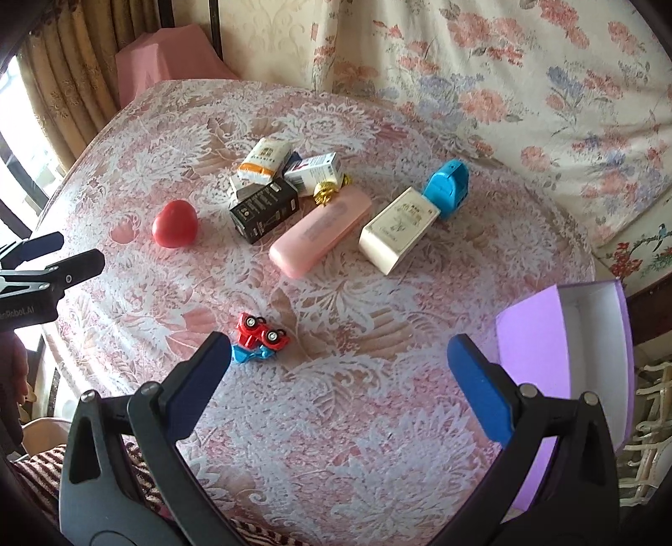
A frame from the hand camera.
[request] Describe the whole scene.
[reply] A table covered with a pink and white floral cloth holds a group of small boxes, a pink case, a red rounded object and a small red and blue toy. An open purple box stands at the right, and floral fabric and a brown curtain are in the background. Dark gripper jaws reach in from the bottom, and part of another gripper shows at the left.
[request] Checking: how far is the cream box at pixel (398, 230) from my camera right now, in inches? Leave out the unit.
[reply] 11.0
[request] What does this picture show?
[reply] It shows a gripper's view of a cloth-covered table with assorted small items on it and an open purple box at its edge.
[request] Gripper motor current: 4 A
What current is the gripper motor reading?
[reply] The gripper motor current reads 4 A.
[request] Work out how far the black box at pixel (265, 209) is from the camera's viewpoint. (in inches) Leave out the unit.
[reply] 11.7
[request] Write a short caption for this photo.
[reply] Small boxes, a pink case and toy-like items sit on a lace-patterned tablecloth in front of a robot gripper.
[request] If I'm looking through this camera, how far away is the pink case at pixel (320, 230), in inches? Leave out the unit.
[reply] 11.7
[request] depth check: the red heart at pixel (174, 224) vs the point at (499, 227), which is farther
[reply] point at (499, 227)
